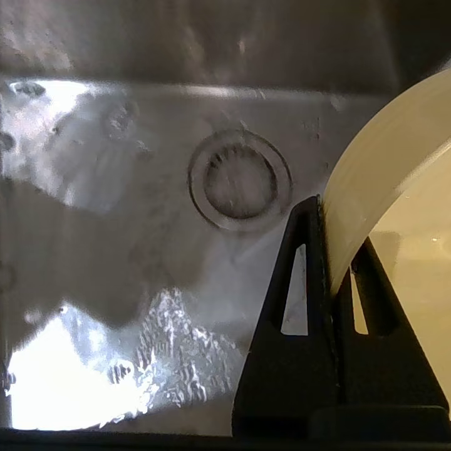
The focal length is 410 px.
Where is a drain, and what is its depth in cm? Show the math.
Location: (239, 177)
Opposite edges: (188, 180), (290, 180)
Size in pixels = 290 − 188 = 102 px
True size ≈ 11.6 cm
Distance from the camera = focal length × true size / size in pixels = 410 × 11.6 / 102 = 46.6 cm
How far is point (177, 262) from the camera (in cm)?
41.5
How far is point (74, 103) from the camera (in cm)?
39.8
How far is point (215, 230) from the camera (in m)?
0.436
